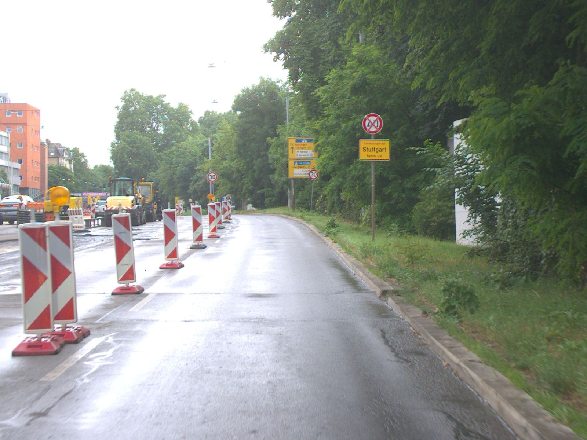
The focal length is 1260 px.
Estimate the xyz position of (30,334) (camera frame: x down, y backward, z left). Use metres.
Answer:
(1.17, -12.88, 2.69)

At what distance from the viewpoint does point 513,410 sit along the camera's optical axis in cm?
862

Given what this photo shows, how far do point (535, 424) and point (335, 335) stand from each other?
5.95 m

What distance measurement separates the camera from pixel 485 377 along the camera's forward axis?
399 inches

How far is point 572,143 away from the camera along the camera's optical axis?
15298 mm

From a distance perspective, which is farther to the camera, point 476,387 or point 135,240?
point 135,240

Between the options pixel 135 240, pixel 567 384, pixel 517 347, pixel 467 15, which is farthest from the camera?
pixel 467 15

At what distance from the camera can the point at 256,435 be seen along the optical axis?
8.16 metres

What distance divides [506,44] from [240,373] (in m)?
8.60

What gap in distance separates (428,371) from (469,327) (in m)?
2.59

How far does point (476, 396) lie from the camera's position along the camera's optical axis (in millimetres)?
9908

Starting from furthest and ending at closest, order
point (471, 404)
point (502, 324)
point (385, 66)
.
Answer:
point (385, 66)
point (502, 324)
point (471, 404)

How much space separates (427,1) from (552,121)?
5.37 metres

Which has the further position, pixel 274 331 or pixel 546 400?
pixel 274 331

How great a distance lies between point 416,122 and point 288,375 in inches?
1609

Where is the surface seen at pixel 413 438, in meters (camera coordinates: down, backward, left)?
(1.41, -8.18, -0.78)

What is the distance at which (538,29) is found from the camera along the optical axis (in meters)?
20.3

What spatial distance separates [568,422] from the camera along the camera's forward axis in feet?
25.3

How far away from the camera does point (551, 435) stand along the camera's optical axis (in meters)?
7.65

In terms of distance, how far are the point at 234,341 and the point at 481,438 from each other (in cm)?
556

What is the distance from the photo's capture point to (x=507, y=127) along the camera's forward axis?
50.6ft

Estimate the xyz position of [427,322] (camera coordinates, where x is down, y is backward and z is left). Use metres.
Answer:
(1.18, -14.49, -1.54)
